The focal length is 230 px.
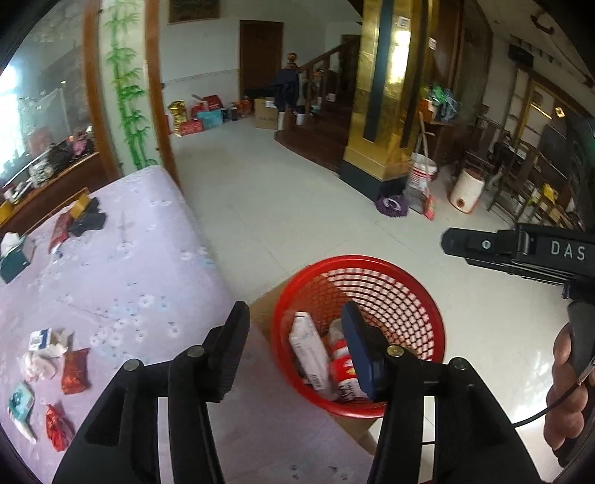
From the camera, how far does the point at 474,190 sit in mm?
1678

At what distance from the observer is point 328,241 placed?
58.00 inches

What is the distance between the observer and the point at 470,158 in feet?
6.456

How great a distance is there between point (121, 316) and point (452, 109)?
2.621m

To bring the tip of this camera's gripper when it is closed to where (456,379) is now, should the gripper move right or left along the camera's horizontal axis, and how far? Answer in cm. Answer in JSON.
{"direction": "right", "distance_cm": 5.9}

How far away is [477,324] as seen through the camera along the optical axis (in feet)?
3.323

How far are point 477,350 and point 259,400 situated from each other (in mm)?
1350

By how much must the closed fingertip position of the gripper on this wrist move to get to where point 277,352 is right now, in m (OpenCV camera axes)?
(-0.018, 0.068, 0.078)

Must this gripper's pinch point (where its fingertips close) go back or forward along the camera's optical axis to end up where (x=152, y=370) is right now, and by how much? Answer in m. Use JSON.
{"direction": "back", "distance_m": 0.065}

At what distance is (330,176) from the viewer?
6.897ft

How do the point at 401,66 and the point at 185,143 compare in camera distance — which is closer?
the point at 401,66

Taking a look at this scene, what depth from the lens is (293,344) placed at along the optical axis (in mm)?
255

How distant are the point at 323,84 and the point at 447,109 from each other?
1.692 metres

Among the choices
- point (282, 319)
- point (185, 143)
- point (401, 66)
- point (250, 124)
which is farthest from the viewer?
point (250, 124)

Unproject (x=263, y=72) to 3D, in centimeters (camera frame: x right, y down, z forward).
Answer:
(-65.2, -351.1, 358.3)

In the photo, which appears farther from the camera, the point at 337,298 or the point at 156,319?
the point at 337,298

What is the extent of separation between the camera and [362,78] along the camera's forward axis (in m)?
1.360

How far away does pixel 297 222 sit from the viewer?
5.226 feet

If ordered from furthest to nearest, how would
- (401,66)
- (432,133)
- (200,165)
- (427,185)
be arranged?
(200,165) → (427,185) → (432,133) → (401,66)

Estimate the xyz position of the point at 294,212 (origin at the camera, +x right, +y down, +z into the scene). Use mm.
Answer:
(-14, -258, 1678)

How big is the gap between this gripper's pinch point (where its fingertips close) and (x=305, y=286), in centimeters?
15.3

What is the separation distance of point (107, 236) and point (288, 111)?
9.577 ft

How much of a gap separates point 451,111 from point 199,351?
2525 mm

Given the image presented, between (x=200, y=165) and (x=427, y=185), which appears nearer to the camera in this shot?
(x=427, y=185)

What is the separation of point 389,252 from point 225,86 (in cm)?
416.5

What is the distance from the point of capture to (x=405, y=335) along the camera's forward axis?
28.8 centimetres

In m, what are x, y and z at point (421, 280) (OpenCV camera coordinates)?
(0.772, 0.204, 1.257)
